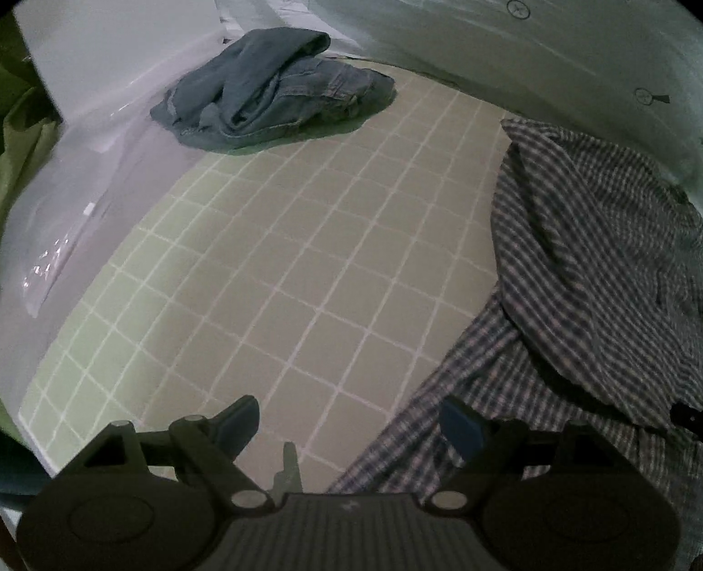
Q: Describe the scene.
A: A dark two-fingered gripper hovers over a beige-green surface with a pale grid pattern. A checked garment lies partly folded on the right, and a crumpled blue denim-like garment sits at the back left. Clear plastic sheeting surrounds the gridded area.
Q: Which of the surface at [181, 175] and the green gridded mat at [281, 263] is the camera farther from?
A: The surface at [181, 175] is deeper.
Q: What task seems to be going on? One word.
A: Folding
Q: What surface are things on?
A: They are on a beige-green, cloth-like surface with a pale grid pattern.
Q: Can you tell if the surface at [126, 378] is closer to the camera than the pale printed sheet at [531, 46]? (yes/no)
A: yes
